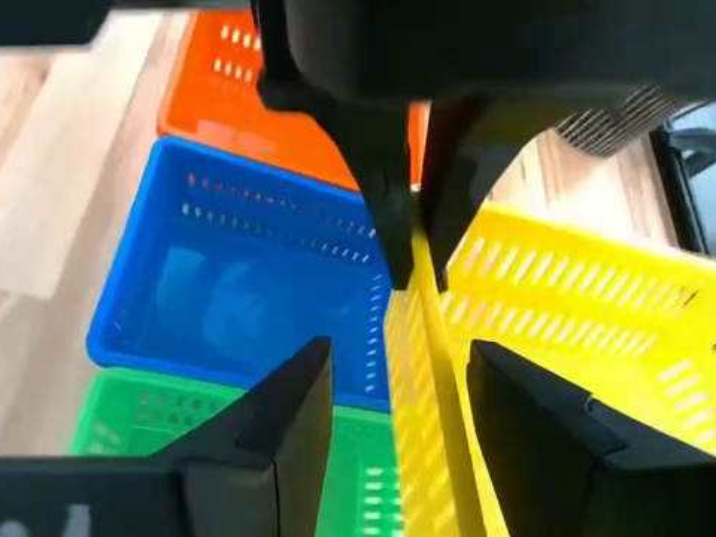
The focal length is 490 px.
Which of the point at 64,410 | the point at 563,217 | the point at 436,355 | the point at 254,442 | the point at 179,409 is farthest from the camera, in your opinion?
the point at 563,217

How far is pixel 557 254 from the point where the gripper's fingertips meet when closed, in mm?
93

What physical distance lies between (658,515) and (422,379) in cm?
6.7

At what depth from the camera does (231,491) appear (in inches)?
1.71

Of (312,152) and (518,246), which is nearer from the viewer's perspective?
(518,246)

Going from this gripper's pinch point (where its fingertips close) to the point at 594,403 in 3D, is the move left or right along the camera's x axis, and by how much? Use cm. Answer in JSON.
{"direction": "right", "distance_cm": 2.5}

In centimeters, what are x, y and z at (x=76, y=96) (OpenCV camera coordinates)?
(-17.2, -10.5, 29.7)

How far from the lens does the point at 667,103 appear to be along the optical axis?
43.2cm

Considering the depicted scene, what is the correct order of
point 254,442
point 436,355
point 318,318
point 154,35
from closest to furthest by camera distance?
point 254,442
point 436,355
point 318,318
point 154,35

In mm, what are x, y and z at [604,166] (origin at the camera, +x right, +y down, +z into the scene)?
(258, -107, 503)

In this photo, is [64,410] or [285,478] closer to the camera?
[285,478]

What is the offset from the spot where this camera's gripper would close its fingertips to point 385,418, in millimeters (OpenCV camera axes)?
(1, 49, 113)

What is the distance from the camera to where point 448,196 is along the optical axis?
0.122 m

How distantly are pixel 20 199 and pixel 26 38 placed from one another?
21.7 cm

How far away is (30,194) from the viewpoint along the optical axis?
0.262m

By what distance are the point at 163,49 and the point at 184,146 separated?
0.476 feet

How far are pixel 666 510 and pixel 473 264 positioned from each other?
0.421 feet

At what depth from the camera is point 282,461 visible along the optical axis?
0.201 ft

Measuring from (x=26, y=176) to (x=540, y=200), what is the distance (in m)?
0.388

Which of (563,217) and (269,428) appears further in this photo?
(563,217)

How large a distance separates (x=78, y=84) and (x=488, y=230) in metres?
0.275

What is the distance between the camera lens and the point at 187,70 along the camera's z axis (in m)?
0.262

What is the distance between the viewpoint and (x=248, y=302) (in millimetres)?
283

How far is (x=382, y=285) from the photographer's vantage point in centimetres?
31.9

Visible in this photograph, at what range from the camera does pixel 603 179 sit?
0.492m

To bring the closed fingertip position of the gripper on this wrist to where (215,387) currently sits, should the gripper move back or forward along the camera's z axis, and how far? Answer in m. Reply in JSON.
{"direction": "forward", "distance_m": 0.088}

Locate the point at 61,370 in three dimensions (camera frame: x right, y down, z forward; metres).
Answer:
(-0.144, 0.050, 0.235)
